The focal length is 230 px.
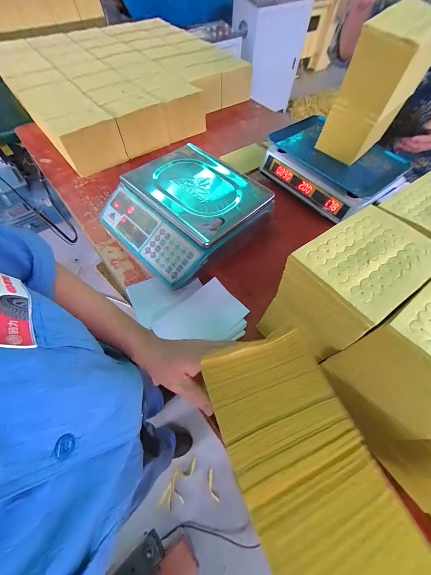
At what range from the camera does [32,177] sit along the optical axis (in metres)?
1.237

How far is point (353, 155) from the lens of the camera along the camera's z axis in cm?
59.9

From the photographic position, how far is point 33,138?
798mm

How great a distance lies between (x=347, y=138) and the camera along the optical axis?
584 millimetres

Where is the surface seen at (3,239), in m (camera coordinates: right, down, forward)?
(-0.233, -0.053, 0.250)

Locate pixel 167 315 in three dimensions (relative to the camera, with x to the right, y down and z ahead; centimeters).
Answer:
(-9.8, 5.7, 46.4)

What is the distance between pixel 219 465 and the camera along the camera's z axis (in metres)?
1.032

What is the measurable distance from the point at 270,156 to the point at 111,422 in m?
0.728

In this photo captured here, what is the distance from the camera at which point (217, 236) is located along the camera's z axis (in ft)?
1.516

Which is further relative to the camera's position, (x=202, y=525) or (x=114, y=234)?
(x=202, y=525)

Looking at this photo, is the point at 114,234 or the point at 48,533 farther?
the point at 114,234

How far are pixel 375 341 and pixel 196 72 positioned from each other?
3.842ft

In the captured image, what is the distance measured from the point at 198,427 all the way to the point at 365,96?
1345 mm

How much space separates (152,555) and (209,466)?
346mm

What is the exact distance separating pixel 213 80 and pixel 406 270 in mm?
1043

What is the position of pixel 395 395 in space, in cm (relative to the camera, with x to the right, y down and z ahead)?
(21.1, 12.7, 26.6)

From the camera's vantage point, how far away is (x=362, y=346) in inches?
10.76

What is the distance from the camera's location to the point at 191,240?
46.8 centimetres

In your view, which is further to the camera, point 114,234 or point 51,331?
point 114,234

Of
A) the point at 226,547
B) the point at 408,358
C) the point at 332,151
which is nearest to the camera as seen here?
the point at 408,358

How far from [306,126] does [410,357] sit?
753mm

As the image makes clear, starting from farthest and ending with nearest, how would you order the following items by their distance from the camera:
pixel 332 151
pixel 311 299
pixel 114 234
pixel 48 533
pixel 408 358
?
pixel 332 151 → pixel 114 234 → pixel 311 299 → pixel 408 358 → pixel 48 533

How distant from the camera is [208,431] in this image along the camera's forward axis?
43.62 inches
